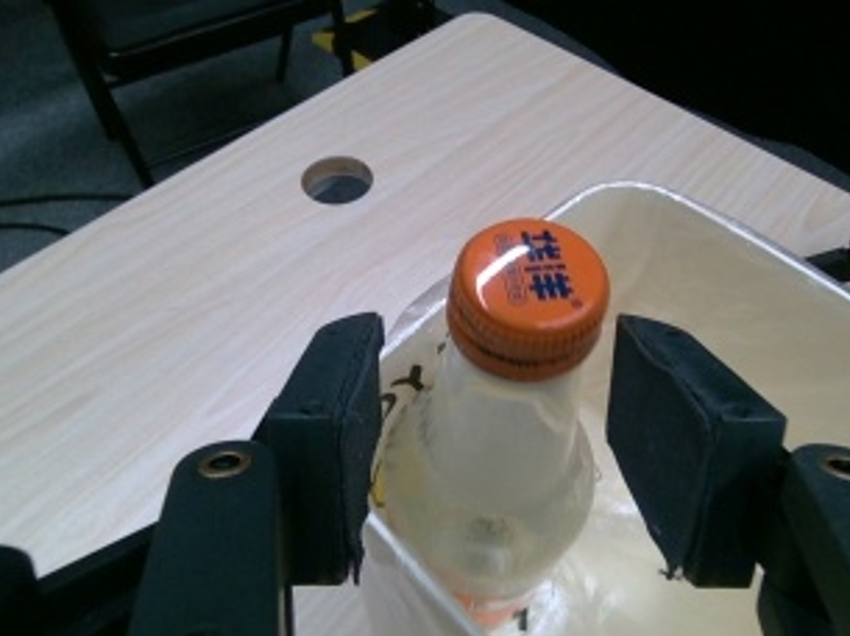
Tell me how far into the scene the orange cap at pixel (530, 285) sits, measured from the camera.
8.5 centimeters
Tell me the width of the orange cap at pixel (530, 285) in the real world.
2.1 centimeters
